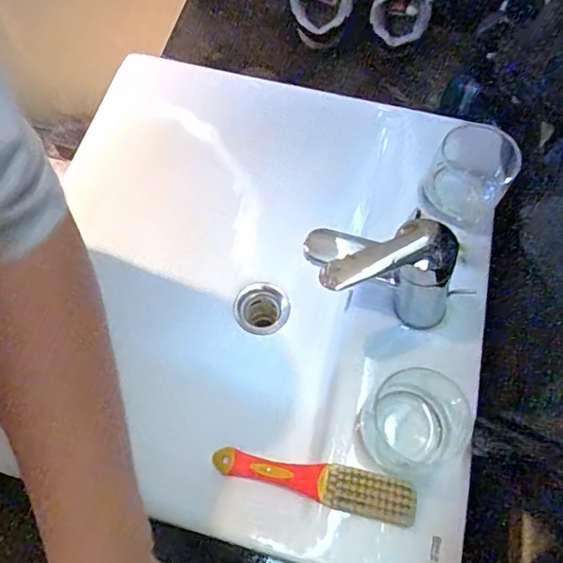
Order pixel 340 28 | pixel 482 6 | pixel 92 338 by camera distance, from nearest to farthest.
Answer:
pixel 92 338 < pixel 482 6 < pixel 340 28

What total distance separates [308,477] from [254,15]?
670 millimetres

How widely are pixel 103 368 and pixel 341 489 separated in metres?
0.21

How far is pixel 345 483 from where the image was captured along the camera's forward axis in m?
0.41

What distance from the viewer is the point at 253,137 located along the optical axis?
1.896ft

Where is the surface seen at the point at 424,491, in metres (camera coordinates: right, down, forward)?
(0.111, 0.164, 0.414)

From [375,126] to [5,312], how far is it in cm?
40.5

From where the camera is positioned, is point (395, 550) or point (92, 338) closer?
point (92, 338)

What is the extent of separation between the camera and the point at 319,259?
1.437 ft

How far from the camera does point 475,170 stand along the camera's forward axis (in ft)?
1.66

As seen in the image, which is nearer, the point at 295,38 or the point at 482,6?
the point at 482,6

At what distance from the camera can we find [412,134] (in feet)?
1.77

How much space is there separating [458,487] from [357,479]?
0.261 ft

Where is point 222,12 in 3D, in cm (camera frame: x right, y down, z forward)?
(-9.3, -42.6, 82.6)

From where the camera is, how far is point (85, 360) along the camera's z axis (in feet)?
1.03

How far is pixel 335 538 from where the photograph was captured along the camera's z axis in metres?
0.40

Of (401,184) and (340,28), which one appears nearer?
(401,184)

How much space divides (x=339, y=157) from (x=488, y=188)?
157 mm

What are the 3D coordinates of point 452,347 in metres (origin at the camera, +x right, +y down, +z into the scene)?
(0.150, 0.058, 0.467)

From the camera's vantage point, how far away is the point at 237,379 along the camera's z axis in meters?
0.52

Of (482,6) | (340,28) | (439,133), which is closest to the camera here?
(439,133)

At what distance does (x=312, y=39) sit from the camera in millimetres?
744

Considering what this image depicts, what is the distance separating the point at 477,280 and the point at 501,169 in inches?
4.15
